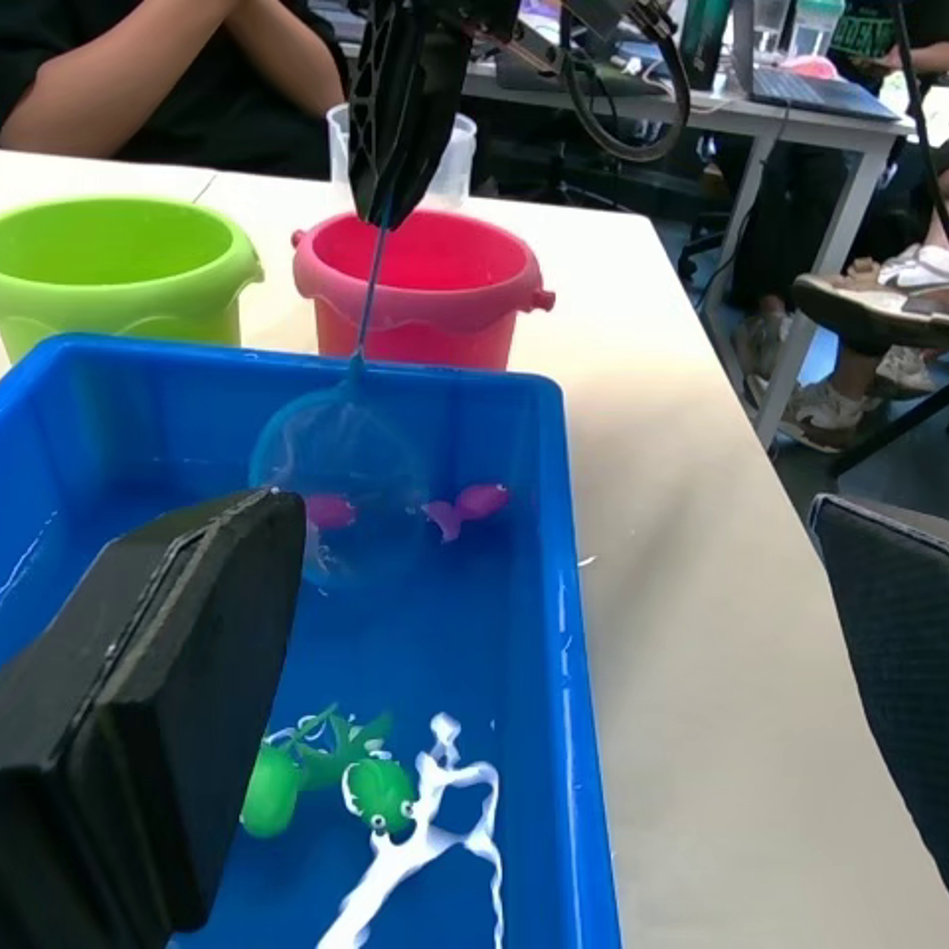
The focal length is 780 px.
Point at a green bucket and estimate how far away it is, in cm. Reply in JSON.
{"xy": [54, 252], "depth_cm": 35.5}
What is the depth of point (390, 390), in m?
0.294
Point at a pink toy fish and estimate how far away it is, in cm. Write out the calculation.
Location: (481, 503)
Edge pixels: (437, 523), (494, 484)
Size in pixels = √((494 − 437)² + (523 − 484)²) = 69 px
Physical size ≈ 3.0 cm
Distance = focal length × physical size / size in pixels = 780 × 3.0 / 69 = 33.9 cm
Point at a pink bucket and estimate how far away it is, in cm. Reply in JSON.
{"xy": [463, 258], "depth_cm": 40.6}
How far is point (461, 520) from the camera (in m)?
0.332
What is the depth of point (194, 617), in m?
0.065
